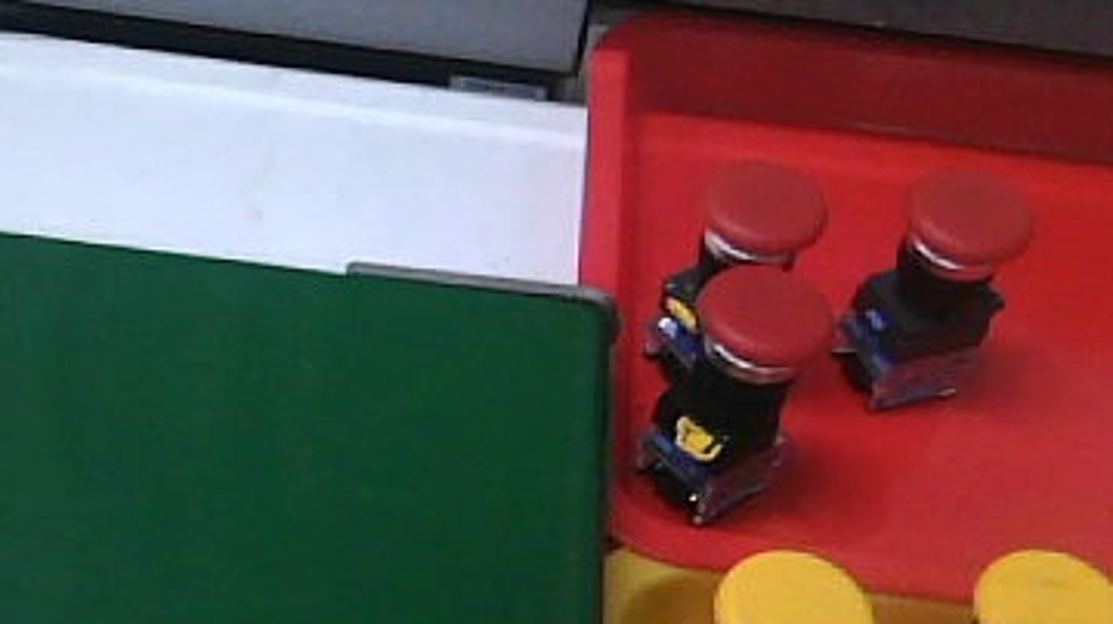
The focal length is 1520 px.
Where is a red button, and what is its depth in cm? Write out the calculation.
Position in the image: (765, 208)
Edges: (706, 210), (823, 210)
Apparent size = 823 - 706 = 117 px
Actual size: about 3.5 cm
Depth = focal length * actual size / apparent size = 1520 * 3.5 / 117 = 45.5 cm
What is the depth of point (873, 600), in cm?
42.8
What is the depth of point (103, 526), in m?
0.383
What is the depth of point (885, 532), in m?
0.476
